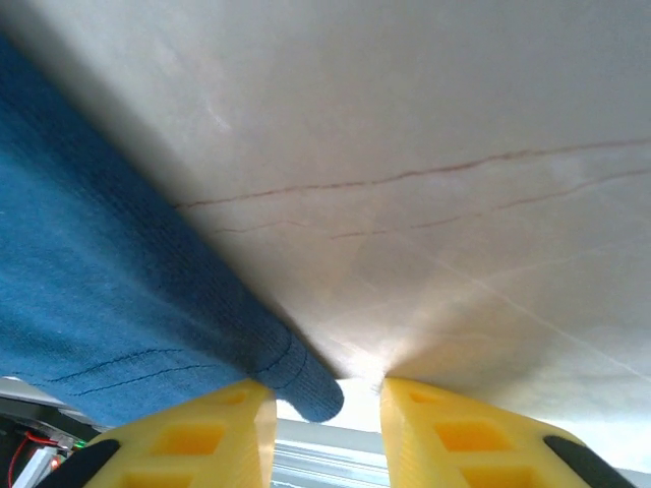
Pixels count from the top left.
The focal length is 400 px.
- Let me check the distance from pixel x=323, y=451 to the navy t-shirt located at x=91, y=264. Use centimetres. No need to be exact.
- roughly 10 cm
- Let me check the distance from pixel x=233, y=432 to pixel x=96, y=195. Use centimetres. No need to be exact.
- roughly 4 cm
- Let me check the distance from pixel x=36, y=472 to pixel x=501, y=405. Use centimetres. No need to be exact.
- roughly 39 cm
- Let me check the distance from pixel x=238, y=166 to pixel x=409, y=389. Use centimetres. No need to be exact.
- roughly 6 cm
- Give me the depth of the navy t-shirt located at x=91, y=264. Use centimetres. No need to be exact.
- roughly 7 cm
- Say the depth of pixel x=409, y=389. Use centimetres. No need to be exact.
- roughly 8 cm
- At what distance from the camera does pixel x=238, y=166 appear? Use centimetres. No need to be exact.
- roughly 5 cm
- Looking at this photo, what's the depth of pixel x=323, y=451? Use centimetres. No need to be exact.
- roughly 14 cm
